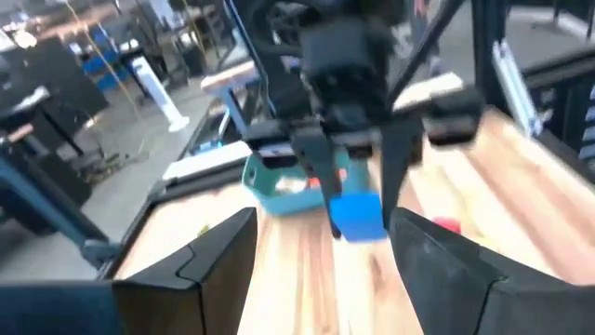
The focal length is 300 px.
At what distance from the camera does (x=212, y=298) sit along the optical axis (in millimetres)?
65

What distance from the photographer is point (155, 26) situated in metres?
4.82

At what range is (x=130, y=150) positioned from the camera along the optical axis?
3667mm

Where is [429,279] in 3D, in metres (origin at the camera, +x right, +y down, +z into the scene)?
(0.035, 0.030, 0.081)

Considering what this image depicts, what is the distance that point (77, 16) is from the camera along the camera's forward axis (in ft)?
13.56

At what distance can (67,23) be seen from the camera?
4092 mm

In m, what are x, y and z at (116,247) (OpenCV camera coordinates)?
(-0.349, 0.146, 0.570)

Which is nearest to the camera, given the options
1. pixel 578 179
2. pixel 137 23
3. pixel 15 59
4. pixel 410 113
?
pixel 410 113

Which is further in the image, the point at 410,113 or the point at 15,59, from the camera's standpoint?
the point at 15,59

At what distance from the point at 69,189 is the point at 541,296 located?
3.71 meters

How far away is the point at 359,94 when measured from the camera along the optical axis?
0.731 feet

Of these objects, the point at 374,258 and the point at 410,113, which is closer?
the point at 410,113

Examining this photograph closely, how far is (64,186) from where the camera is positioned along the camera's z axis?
2900mm

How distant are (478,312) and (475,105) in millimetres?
175

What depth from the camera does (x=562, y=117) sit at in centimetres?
53.0

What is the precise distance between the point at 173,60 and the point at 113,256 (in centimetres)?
523.0

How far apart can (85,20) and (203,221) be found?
509.7 centimetres

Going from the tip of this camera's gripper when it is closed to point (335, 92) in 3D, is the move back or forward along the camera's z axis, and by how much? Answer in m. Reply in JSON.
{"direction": "forward", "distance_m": 0.113}

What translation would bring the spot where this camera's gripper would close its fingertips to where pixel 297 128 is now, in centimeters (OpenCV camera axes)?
(-1.1, -5.2, 13.1)

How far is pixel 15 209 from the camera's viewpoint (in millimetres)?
2696

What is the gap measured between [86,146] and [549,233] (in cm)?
495.8

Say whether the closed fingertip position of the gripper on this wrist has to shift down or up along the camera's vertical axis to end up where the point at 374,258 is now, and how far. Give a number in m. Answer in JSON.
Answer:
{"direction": "down", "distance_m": 0.092}

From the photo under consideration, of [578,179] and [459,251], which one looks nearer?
[459,251]

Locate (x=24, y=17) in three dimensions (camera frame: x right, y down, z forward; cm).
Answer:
(-349.2, -194.3, 380.5)

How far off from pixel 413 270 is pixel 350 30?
0.16 m

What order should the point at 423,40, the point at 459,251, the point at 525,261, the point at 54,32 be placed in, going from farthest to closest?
the point at 54,32
the point at 423,40
the point at 525,261
the point at 459,251

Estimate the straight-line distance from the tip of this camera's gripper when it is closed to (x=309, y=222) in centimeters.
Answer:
37.0
